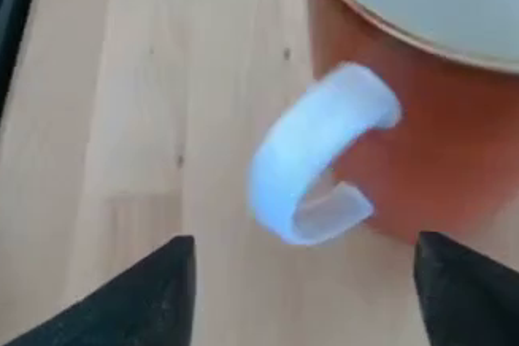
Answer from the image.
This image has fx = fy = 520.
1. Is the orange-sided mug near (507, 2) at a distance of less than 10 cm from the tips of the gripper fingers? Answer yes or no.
Yes.
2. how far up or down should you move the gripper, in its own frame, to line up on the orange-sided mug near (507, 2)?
5.2 cm up.
